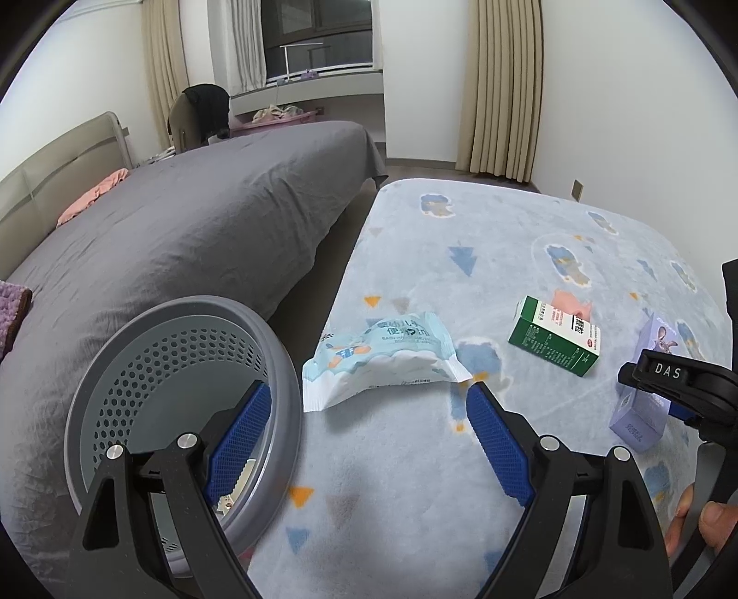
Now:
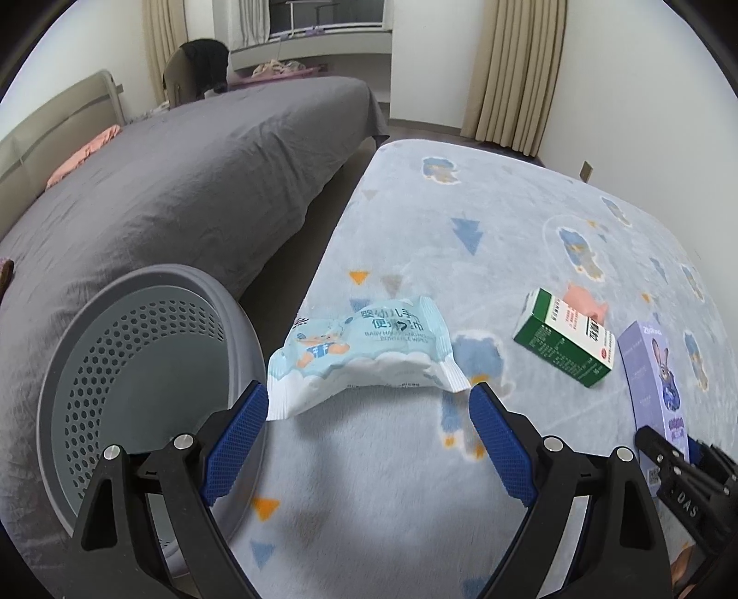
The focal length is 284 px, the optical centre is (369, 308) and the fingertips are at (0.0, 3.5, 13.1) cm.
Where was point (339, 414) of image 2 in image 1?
[363, 410]
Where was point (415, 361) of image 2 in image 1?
[424, 357]
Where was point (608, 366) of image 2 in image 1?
[595, 353]
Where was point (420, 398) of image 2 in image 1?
[431, 393]
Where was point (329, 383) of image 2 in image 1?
[355, 379]
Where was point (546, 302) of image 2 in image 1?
[533, 306]
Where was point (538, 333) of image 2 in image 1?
[528, 332]
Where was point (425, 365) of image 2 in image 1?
[432, 360]
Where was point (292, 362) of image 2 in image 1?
[324, 365]
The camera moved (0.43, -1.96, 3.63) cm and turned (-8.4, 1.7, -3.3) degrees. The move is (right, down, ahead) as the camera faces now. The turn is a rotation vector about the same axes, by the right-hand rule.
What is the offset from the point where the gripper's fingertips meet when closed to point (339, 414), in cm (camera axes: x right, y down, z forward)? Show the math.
Same point in image 1: (363, 410)
Lens distortion: small
Without the rotation = (363, 410) rotated by (8.4, -1.7, 3.3) degrees = (350, 364)
Shift in y = 364 - 414 = -50 px
Pixels from centre = 364 - 308 = 56 px
Depth = (focal length × move down - pixels from centre × move ahead) / shift = (284 × (-1.96) - 56 × 3.63) / (-50) = (-556.64 - 203.28) / (-50) = -759.92 / (-50) = 15.2 cm
Right of the camera ≈ -1.7 cm
Down from the camera ≈ 6.0 cm
Offset = (right, down, depth) - fingertips = (-1.7, 6.0, 15.2) - (0.0, 3.5, 13.1) = (-1.7, 2.5, 2.1) cm
Would closing now pinch that exact spot? no
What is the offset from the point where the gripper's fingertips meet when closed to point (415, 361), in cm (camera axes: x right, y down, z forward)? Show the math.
Same point in image 1: (424, 357)
Lens distortion: small
Without the rotation = (424, 357) rotated by (8.4, -1.7, 3.3) degrees = (413, 318)
Shift in y = 318 - 361 = -43 px
Pixels from centre = 318 - 308 = 10 px
Depth = (focal length × move down - pixels from centre × move ahead) / shift = (284 × (-1.96) - 10 × 3.63) / (-43) = (-556.64 - 36.3) / (-43) = -592.94 / (-43) = 13.8 cm
Right of the camera = (x - centre x) × depth / focal length = (415 - 369) × 13.8 / 284 = 2.2 cm
Down from the camera = (y - centre y) × depth / focal length = (361 - 308) × 13.8 / 284 = 2.6 cm
Offset = (right, down, depth) - fingertips = (2.2, 2.6, 13.8) - (0.0, 3.5, 13.1) = (2.2, -0.9, 0.7) cm
Would closing now pinch that exact spot? maybe
